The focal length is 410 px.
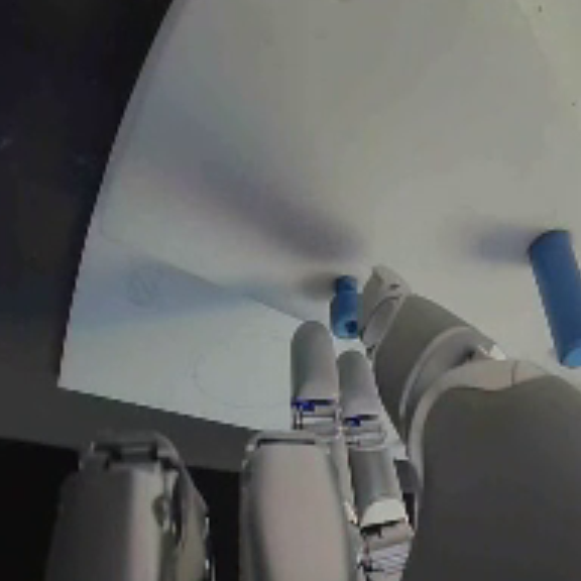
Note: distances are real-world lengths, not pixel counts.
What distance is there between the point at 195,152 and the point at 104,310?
7.7 centimetres

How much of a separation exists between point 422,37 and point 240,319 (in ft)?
0.364

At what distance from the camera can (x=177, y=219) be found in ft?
0.419

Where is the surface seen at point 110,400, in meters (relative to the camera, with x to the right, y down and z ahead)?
(-0.097, 0.040, 0.213)

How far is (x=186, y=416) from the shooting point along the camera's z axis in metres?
0.233

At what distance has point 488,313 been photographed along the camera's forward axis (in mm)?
164

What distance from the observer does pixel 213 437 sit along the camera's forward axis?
0.255m

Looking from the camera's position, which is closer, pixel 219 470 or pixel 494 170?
pixel 494 170

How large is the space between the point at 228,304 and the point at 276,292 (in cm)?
2.4

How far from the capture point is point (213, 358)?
0.194m

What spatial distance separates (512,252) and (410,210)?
4.5 cm

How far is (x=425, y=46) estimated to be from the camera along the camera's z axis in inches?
3.77

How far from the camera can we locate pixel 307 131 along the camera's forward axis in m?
0.113

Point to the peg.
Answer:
(567, 292)

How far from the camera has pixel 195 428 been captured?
245mm

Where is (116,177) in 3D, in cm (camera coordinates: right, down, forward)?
(-4.9, -2.7, 11.6)

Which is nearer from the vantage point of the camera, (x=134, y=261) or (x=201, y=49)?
(x=201, y=49)

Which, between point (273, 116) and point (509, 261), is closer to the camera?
point (273, 116)
